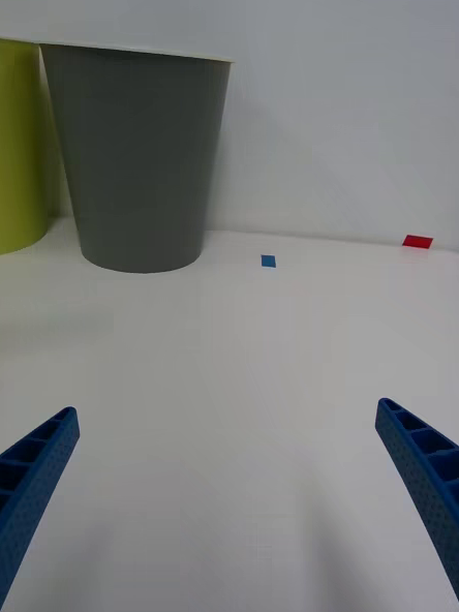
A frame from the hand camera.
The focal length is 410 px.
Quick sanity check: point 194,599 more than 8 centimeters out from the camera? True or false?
true
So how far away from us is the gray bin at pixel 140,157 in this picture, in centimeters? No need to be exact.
The distance between the lens and the gray bin at pixel 140,157 is 40 centimeters.
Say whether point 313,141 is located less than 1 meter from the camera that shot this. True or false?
true
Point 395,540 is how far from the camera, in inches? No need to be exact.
Point 395,540 appears at a camera distance of 9 inches.
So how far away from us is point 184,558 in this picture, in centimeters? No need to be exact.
The camera sees point 184,558 at a depth of 21 centimeters.
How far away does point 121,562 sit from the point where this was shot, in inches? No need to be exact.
From where the picture was taken, point 121,562 is about 8 inches away.
